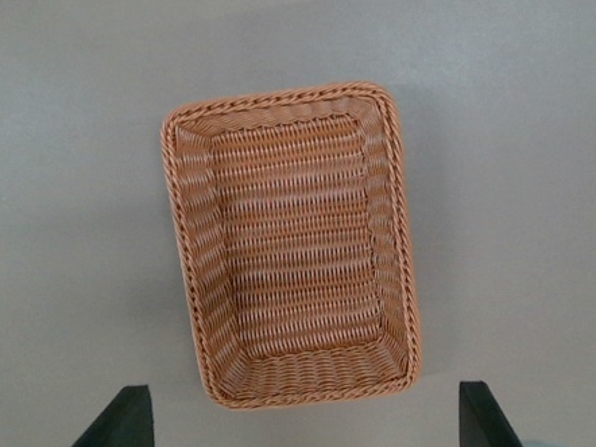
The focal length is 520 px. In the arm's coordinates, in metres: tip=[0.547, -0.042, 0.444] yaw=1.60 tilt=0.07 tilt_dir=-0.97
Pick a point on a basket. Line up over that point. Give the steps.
Basket: pixel (285, 179)
Going straight down, the gripper lands at: (348, 196)
Gap right in the picture ≈ -0.070 m
Gap up in the picture ≈ 0.021 m
Picture right, in the arm's axes = (cos(yaw), sin(yaw)) = (cos(1.60), sin(1.60)) = (-0.029, 1.000)
Picture up, in the arm's axes = (-sin(yaw), cos(yaw)) = (-1.000, -0.029)
Move = gap right * picture right + gap up * picture up = -0.070 * (-0.029, 1.000) + 0.021 * (-1.000, -0.029) = (-0.019, -0.071) m
Target = tip + move = (0.547, -0.042) + (-0.019, -0.071) = (0.528, -0.113) m
Distance to move = sqrt((-0.019)^2 + (-0.071)^2) = 0.073 m
Lined up before the move (within 0.02 m)? 0.073 >= 0.02, so no
